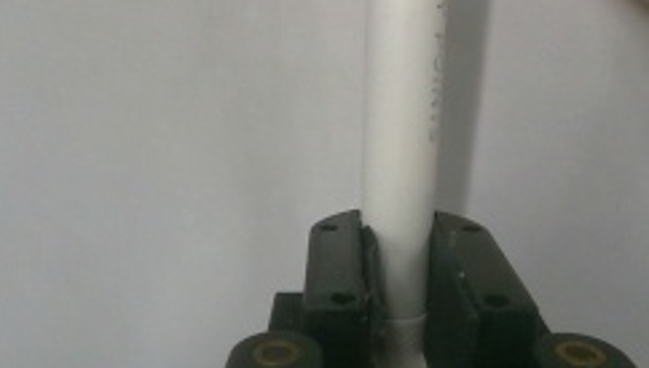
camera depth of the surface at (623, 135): 150 millimetres
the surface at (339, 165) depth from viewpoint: 147 millimetres
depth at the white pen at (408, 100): 79 millimetres
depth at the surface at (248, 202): 144 millimetres
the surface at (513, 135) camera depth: 150 millimetres
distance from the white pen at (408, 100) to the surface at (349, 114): 71 millimetres
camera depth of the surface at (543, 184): 147 millimetres
